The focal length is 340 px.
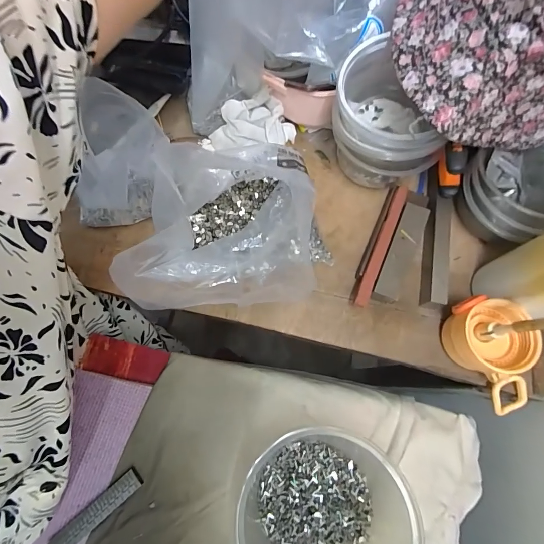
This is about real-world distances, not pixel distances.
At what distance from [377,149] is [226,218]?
0.539 feet

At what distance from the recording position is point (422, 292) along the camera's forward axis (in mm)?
367

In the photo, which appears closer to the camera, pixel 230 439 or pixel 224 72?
pixel 230 439

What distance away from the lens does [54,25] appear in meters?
0.17

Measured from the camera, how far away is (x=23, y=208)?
155mm

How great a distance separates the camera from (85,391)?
340 millimetres

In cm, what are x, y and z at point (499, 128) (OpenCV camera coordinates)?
(20.2, -12.9, 32.8)

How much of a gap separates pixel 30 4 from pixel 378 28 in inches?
11.77

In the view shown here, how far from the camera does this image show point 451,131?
298 millimetres

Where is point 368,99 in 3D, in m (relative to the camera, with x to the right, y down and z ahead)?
(0.101, -0.185, 0.377)

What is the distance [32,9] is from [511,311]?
1.340ft

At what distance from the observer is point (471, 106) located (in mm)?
287

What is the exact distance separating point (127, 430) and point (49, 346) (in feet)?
0.59

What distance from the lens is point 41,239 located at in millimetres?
168

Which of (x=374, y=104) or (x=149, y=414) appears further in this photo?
(x=374, y=104)

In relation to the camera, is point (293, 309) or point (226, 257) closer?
point (226, 257)

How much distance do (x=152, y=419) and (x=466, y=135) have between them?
39.8cm

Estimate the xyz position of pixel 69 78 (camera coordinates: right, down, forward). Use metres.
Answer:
(-0.118, -0.112, 0.186)

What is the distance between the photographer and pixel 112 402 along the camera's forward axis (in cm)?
33.9

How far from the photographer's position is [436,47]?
0.964 ft

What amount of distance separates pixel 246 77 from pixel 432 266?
29.3cm
